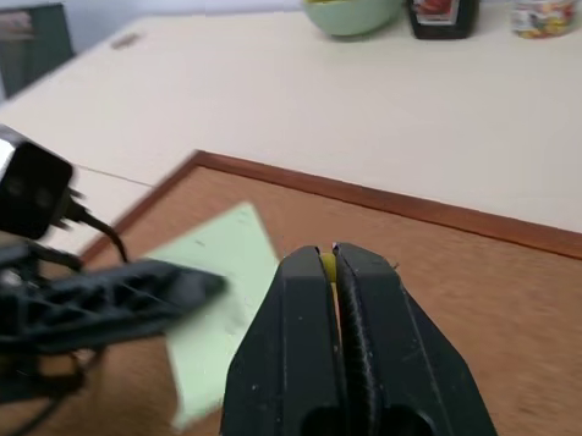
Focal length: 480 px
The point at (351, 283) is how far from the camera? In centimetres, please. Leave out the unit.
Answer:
7.9
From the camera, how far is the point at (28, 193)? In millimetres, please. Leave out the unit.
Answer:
207
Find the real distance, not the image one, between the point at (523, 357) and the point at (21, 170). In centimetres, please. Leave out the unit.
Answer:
24.3
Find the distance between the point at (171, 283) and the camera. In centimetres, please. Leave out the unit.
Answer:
17.8
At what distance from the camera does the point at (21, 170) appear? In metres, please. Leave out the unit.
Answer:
0.202
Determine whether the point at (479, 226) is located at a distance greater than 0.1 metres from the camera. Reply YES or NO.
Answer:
YES
